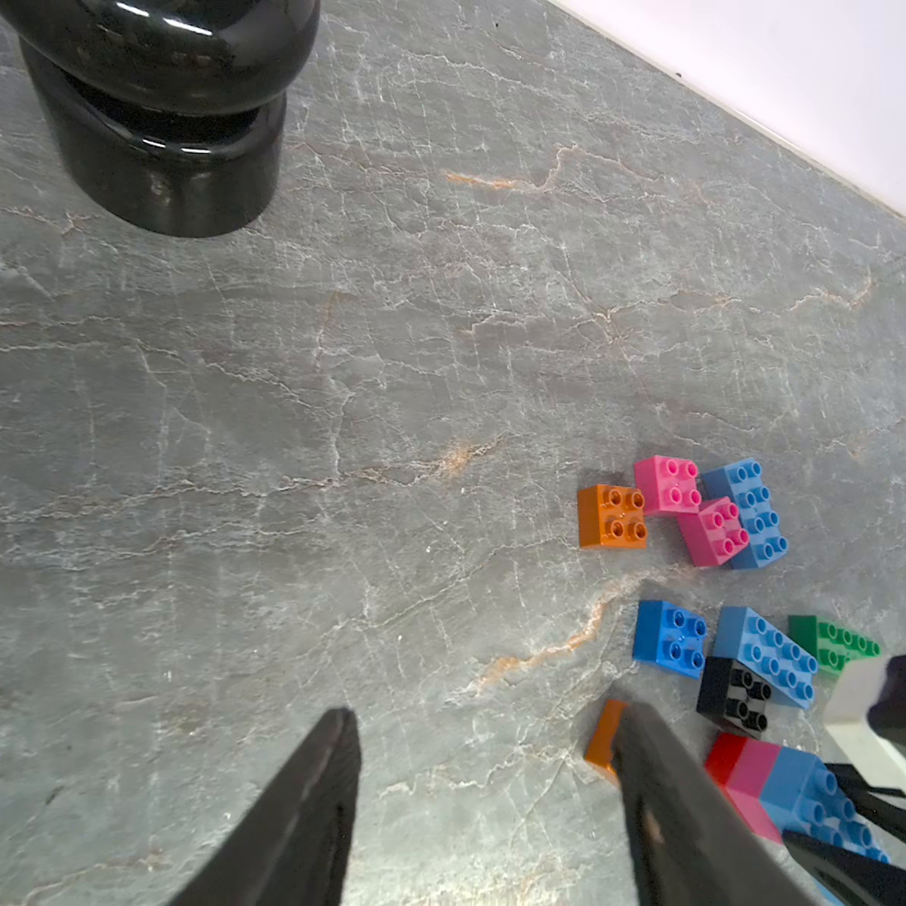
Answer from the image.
Up or down from the gripper's aim in the wrist cam: how far to the glossy black pot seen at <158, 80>? Jog 112 millimetres up.
how much do we shift the wrist sideways to center the fingers on the pink brick seen at <667, 476> From here, 113 millimetres right.
By how much should the gripper move forward to bring its tips level with the pink brick seen at <667, 476>? It's 205 millimetres.
How far apart are the fingertips and the orange brick seen at <611, 507>? Around 205 millimetres, I'd say.
